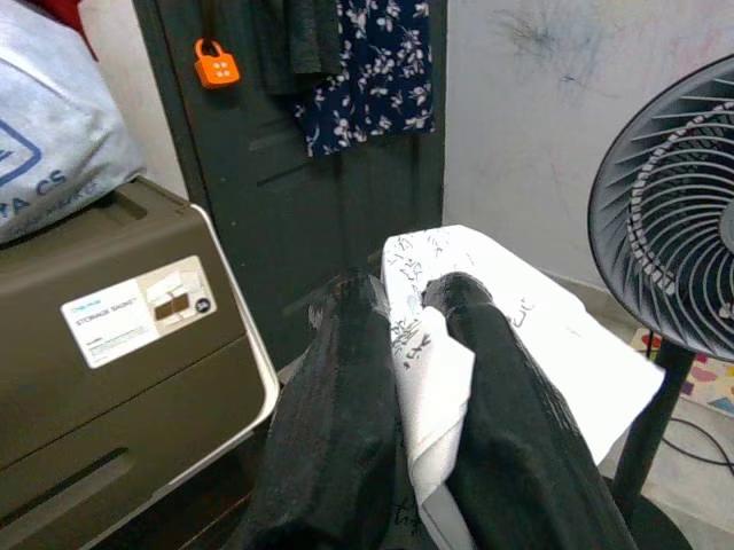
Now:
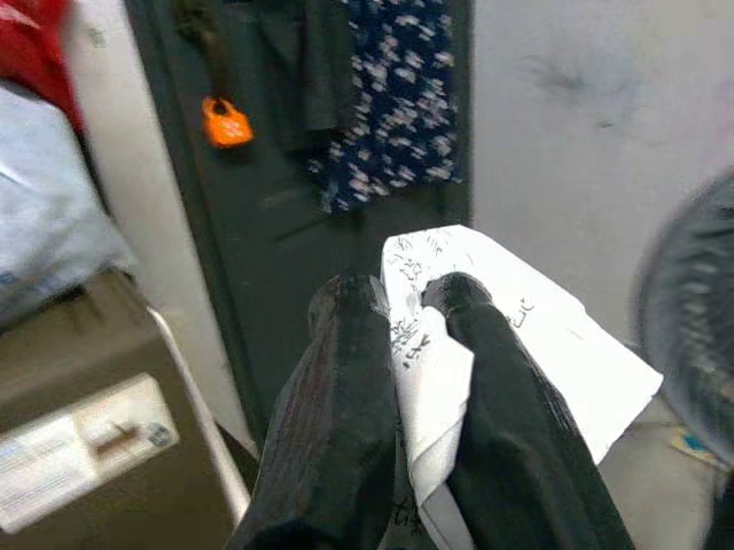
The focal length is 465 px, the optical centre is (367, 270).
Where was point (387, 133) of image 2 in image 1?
[365, 81]
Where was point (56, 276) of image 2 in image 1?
[94, 181]
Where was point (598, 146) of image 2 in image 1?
[560, 97]
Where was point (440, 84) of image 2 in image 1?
[416, 33]
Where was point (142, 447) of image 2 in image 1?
[189, 312]
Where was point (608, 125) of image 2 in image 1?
[570, 77]
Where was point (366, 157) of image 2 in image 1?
[345, 103]
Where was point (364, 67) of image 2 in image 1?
[344, 12]
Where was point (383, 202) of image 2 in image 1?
[362, 148]
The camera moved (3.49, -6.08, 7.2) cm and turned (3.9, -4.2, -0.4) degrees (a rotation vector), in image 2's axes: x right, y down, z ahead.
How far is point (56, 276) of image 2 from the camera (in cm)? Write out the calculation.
Same point in image 1: (94, 181)
Lens distortion: small
Corrected for the turn = (94, 181) rotated by (-3.9, 4.2, 0.4) degrees = (141, 215)
Disparity in x = 141 - 56 = 85 px
Pixels from centre = 141 - 367 = -226 px
Depth = (focal length × move right - pixels from centre × move ahead) / disparity = (465 × 3.49 - (-226) × 7.2) / 85 = (1622.85 - (-1627.2)) / 85 = 3250.05 / 85 = 38.2 cm
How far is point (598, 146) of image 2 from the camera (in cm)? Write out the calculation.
Same point in image 1: (560, 97)
Lens distortion: small
Corrected for the turn = (560, 97) rotated by (-3.9, 4.2, 0.4) degrees = (597, 129)
Disparity in y = 129 - 146 = -17 px
Pixels from centre = 129 - 270 = -141 px
Depth = (focal length × move down - pixels from centre × move ahead) / disparity = (465 × (-6.08) - (-141) × 7.2) / (-17) = (-2827.2 - (-1015.2)) / (-17) = -1812 / (-17) = 106.6 cm
